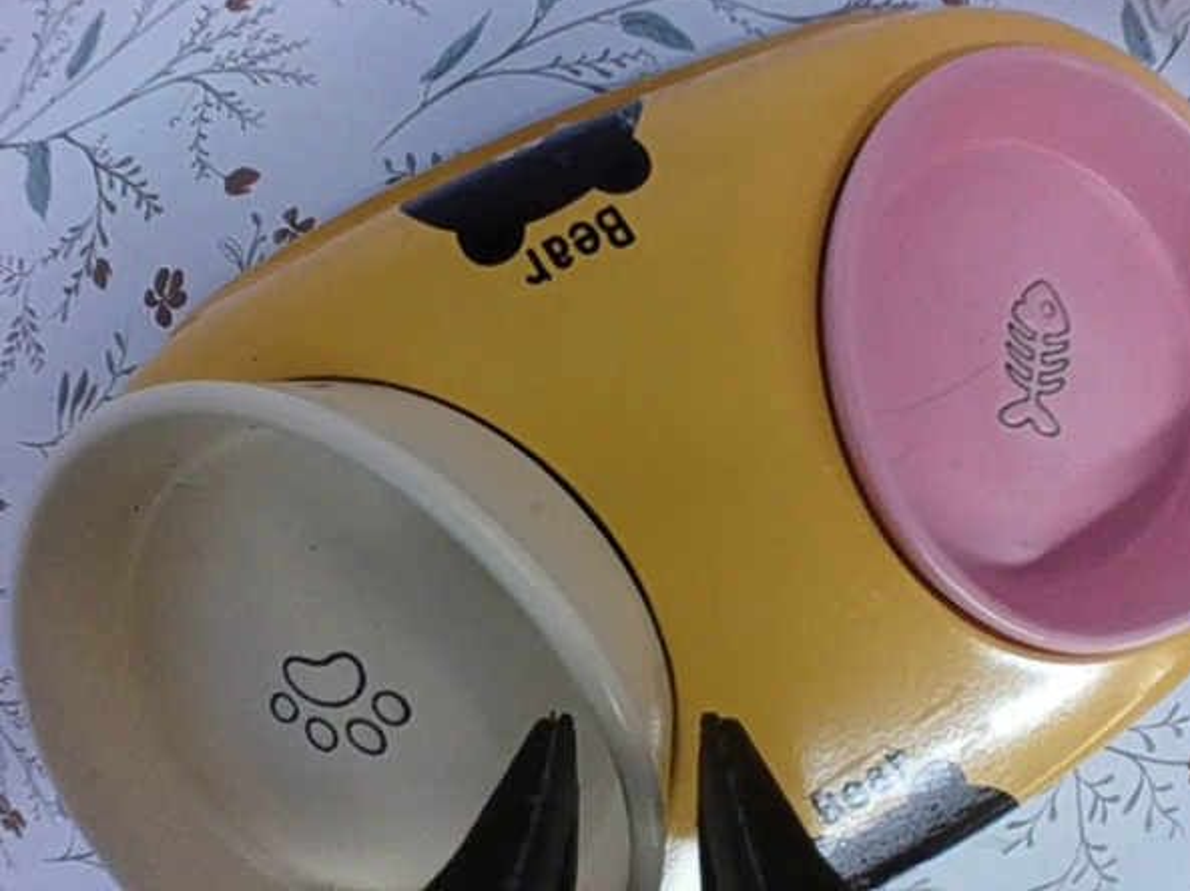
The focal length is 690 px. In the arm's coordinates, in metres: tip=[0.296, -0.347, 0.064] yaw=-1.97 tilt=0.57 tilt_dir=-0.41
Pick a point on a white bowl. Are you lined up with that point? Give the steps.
White bowl: pixel (310, 601)
Spot straight below the gripper: (637, 746)
Error right in the image: about -0.055 m
Error up in the image: about 0.019 m
Image right, in the arm's axes = (cos(yaw), sin(yaw)) = (cos(-1.97), sin(-1.97)) = (-0.389, -0.921)
Image up, in the arm's axes = (-sin(yaw), cos(yaw)) = (0.921, -0.389)
Move = error right * image right + error up * image up = -0.055 * (-0.389, -0.921) + 0.019 * (0.921, -0.389) = (0.039, 0.043) m
Goal = tip + move = (0.296, -0.347) + (0.039, 0.043) = (0.335, -0.304) m
Length of the move = sqrt(0.039^2 + 0.043^2) = 0.058 m
Lined up (within 0.02 m)? 0.058 >= 0.02, so no
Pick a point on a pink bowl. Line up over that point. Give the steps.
Pink bowl: pixel (1054, 300)
Spot straight below the gripper: (637, 746)
Error right in the image: about 0.098 m
Error up in the image: about 0.082 m
Image right, in the arm's axes = (cos(yaw), sin(yaw)) = (cos(-1.97), sin(-1.97)) = (-0.389, -0.921)
Image up, in the arm's axes = (-sin(yaw), cos(yaw)) = (0.921, -0.389)
Move = error right * image right + error up * image up = 0.098 * (-0.389, -0.921) + 0.082 * (0.921, -0.389) = (0.037, -0.122) m
Goal = tip + move = (0.296, -0.347) + (0.037, -0.122) = (0.333, -0.469) m
Length of the move = sqrt(0.037^2 + (-0.122)^2) = 0.127 m
Lined up before the move (within 0.02 m)? 0.127 >= 0.02, so no
